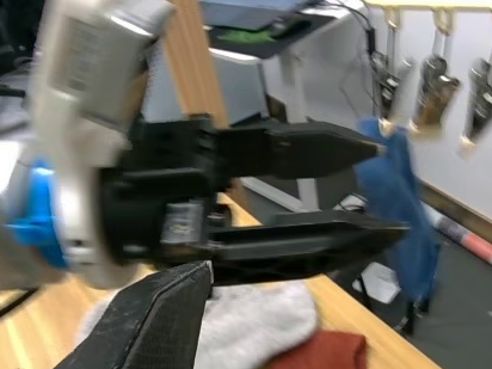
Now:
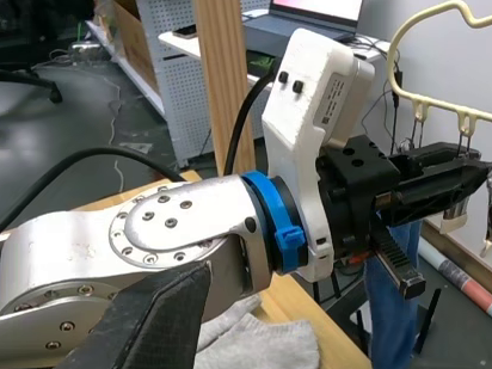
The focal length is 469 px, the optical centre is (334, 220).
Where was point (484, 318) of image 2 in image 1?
[487, 269]
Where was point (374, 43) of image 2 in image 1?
[343, 2]
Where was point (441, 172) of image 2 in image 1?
moved
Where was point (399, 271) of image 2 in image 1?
moved
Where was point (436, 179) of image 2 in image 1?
moved
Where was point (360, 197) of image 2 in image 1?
moved
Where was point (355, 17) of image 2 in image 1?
out of view
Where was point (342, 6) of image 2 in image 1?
out of view
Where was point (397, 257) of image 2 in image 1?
moved
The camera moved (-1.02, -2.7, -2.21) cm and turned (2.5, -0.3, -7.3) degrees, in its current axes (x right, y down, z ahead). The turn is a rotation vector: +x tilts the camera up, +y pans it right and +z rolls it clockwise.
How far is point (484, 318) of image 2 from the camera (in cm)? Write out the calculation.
Match in image 1: (487, 269)
Lens distortion: small
Corrected for the turn = (487, 269) rotated by (-2.5, 0.3, 7.3) degrees = (482, 309)
Shift in y = 309 - 318 = -9 px, too small to triangulate
Estimated depth: about 133.8 cm
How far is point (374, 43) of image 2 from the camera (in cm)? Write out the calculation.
Match in image 1: (343, 2)
Lens distortion: small
Corrected for the turn = (343, 2) rotated by (-2.5, 0.3, 7.3) degrees = (371, 29)
Shift in y = 29 - 43 = -14 px
Pixels from centre = 29 - 220 = -191 px
Depth = (focal length * move down - pixels from centre * move ahead) / shift = (469 * (-2.7) - (-191) * (-2.21)) / (-14) = (-1266.3 - 422.11) / (-14) = -1688.41 / (-14) = 120.6 cm
